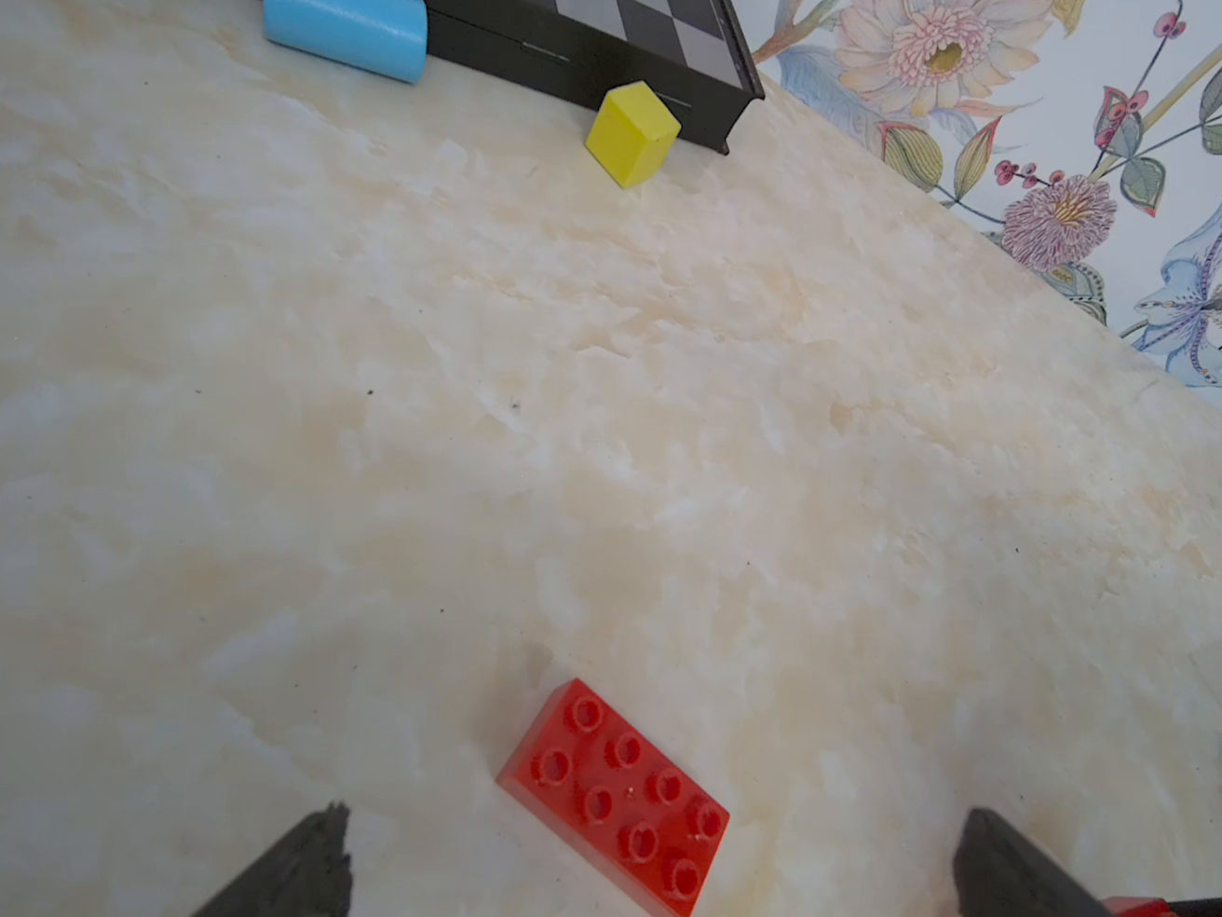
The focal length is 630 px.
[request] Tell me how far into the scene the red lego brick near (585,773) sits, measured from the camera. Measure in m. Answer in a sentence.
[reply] The red lego brick near (585,773) is at a depth of 0.178m.
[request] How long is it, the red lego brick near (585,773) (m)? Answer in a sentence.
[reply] Based on the photo, the length of the red lego brick near (585,773) is estimated at 0.064m.
